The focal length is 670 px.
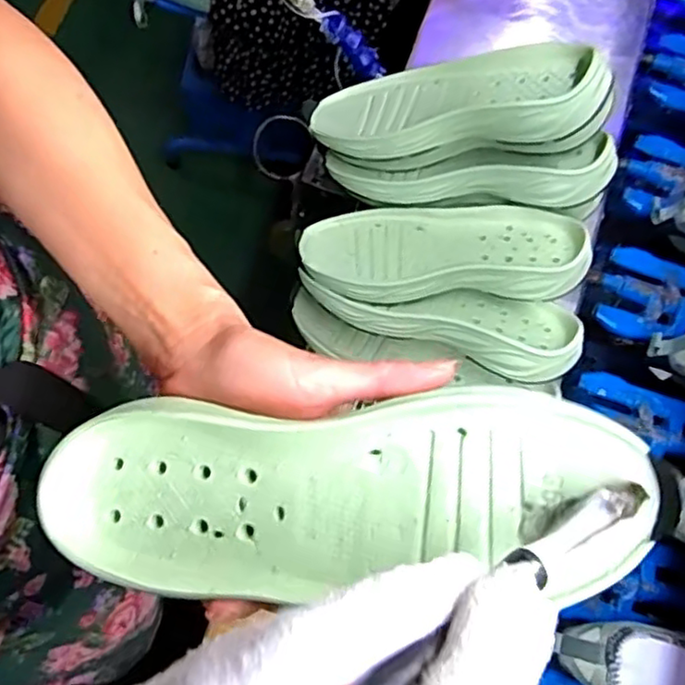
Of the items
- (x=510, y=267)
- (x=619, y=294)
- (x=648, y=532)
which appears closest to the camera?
(x=648, y=532)

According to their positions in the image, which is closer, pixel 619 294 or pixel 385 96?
pixel 385 96

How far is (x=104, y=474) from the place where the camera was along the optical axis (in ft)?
0.961

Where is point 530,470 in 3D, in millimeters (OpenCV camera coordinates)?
(74, 51, 269)

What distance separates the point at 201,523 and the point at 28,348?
15.2 cm

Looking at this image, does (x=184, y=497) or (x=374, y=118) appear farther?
(x=374, y=118)

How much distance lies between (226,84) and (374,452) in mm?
862

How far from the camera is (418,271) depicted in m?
0.561

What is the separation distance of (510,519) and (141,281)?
0.195m

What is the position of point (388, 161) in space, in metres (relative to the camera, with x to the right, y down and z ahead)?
(0.039, -0.153, 0.568)

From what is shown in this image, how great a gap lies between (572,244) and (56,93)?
41.5cm

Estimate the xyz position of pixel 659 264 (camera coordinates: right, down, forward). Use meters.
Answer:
(0.324, -0.079, 0.694)

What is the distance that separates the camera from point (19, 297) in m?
0.366

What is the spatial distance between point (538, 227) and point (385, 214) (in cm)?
13.1

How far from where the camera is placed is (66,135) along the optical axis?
0.325 meters

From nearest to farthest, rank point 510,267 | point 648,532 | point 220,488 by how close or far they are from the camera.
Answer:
1. point 648,532
2. point 220,488
3. point 510,267

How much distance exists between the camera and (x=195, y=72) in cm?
115.0

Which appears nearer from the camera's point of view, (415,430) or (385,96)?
(415,430)

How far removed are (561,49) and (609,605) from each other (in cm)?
47.9

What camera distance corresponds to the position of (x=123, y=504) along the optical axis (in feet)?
0.958

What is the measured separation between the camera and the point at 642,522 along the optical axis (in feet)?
0.832

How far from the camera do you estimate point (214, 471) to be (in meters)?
0.286

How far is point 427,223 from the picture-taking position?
0.590m
